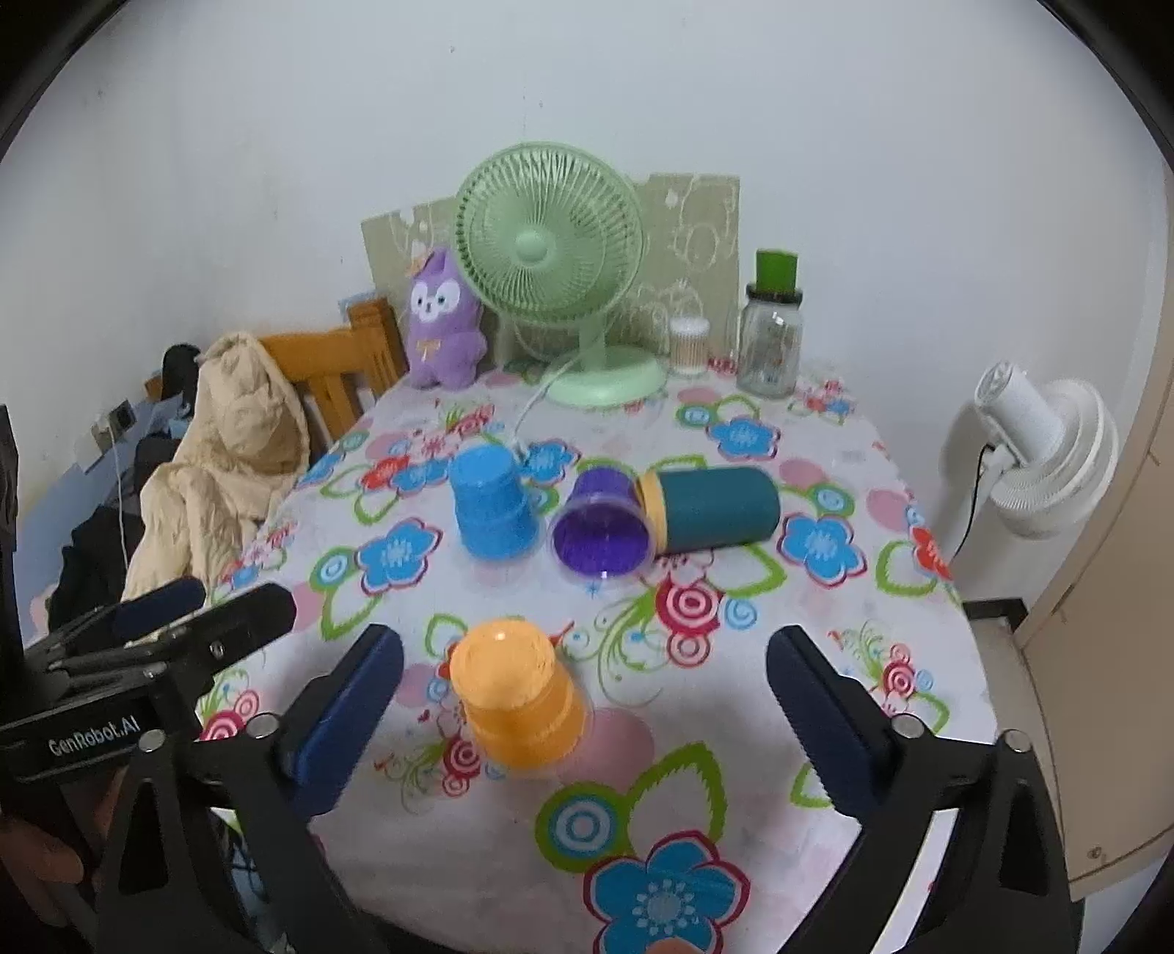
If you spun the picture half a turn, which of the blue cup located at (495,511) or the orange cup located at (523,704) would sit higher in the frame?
the orange cup
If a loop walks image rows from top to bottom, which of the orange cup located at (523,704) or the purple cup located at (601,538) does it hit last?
the orange cup
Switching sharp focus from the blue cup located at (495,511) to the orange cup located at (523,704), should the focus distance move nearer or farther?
nearer
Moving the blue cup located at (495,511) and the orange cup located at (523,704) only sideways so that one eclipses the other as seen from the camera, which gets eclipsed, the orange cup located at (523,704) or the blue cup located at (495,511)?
the blue cup
